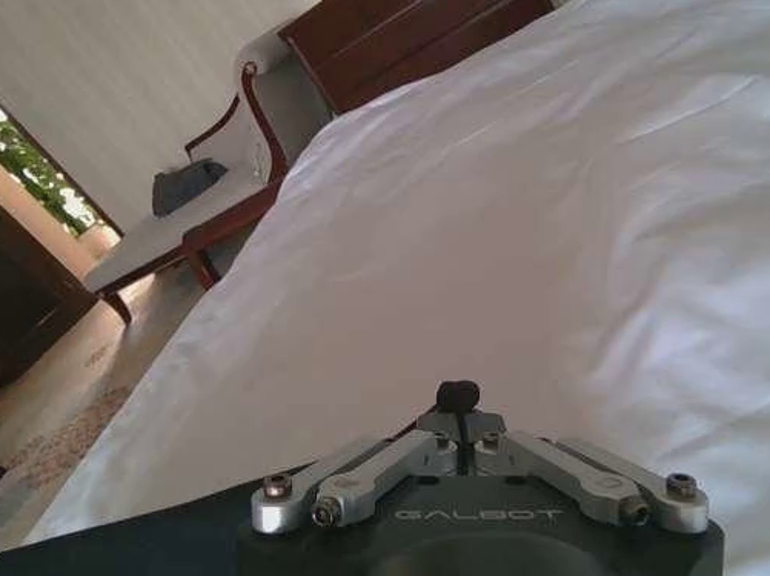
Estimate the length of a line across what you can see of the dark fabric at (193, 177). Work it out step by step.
Real size: about 45.6 cm
Edge pixels: (153, 198), (220, 164)
Size in the image = sqrt((220 - 153)^2 + (198 - 164)^2) = 75 px
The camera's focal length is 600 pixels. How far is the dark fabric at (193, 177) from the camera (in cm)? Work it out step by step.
Depth = focal length * real size / size in the image = 600 * 45.6 / 75 = 364.8 cm
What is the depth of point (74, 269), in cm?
477.3
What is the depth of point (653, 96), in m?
0.613
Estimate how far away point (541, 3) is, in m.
2.582
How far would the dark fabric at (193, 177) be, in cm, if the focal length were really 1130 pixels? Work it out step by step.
Depth = focal length * real size / size in the image = 1130 * 45.6 / 75 = 687.0 cm
